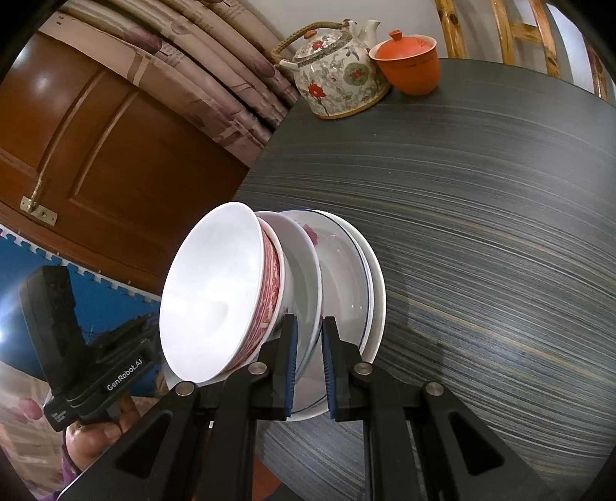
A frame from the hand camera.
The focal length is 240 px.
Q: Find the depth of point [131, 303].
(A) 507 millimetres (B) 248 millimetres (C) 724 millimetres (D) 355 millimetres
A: C
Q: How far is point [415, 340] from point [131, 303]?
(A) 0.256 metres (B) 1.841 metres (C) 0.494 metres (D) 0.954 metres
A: D
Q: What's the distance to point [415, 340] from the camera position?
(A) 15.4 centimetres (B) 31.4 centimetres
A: A
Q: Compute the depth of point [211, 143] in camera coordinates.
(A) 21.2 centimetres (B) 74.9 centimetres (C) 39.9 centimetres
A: B
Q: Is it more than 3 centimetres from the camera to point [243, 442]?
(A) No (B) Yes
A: B
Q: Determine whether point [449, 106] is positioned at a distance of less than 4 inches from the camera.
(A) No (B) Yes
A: A
